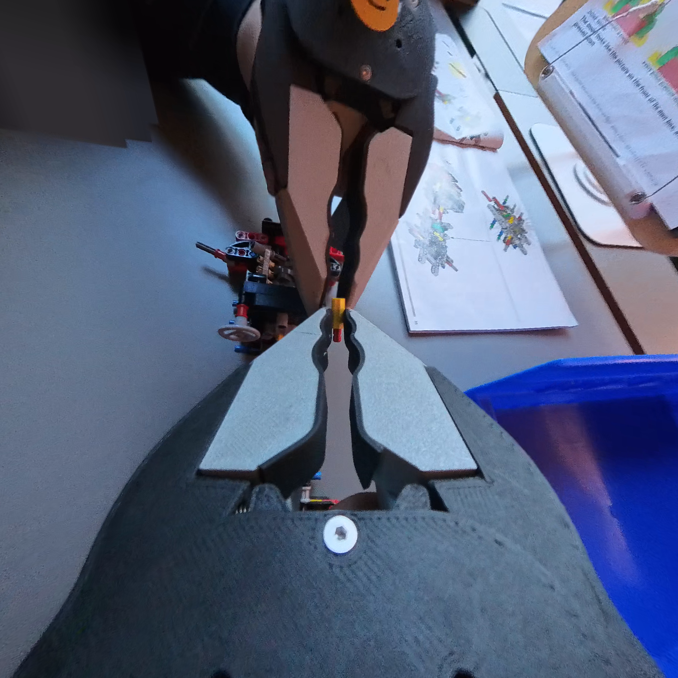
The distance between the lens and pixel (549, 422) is 253 millimeters.
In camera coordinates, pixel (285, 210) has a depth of 131 millimeters.
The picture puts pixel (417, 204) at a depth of 307 millimeters.
